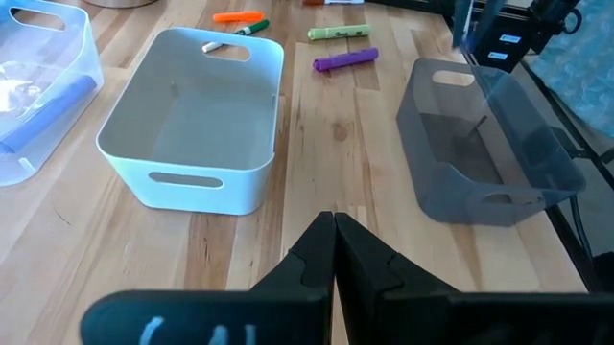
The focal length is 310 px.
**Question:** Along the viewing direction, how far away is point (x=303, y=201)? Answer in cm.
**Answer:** Around 32.6 centimeters

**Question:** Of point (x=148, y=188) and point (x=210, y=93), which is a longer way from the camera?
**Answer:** Point (x=210, y=93)

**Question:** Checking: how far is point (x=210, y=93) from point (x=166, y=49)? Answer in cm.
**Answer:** Around 7.1 centimeters

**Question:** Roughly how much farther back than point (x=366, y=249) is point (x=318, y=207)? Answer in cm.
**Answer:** Around 24.9 centimeters

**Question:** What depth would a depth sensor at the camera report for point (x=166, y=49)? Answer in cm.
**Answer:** Around 34.2 centimeters

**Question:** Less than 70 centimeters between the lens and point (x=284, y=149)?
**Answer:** Yes

